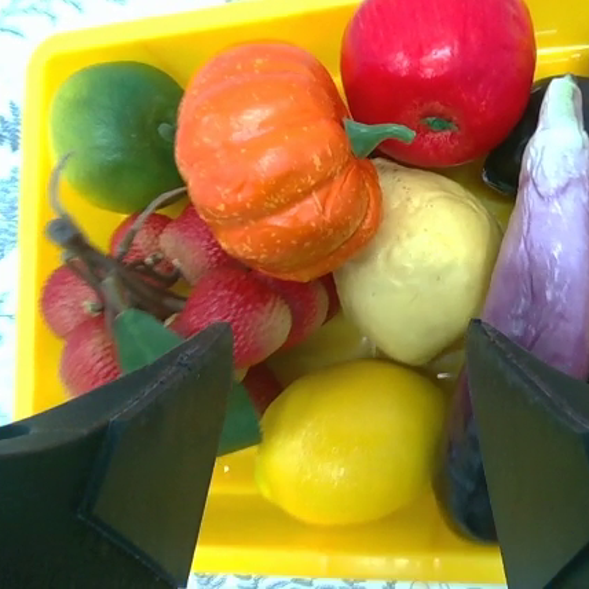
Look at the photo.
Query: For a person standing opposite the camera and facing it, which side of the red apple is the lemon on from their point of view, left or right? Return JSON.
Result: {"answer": "right"}
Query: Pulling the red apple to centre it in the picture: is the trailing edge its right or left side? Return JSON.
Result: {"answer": "right"}
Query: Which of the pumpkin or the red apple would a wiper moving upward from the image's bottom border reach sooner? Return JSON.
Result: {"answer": "the pumpkin"}
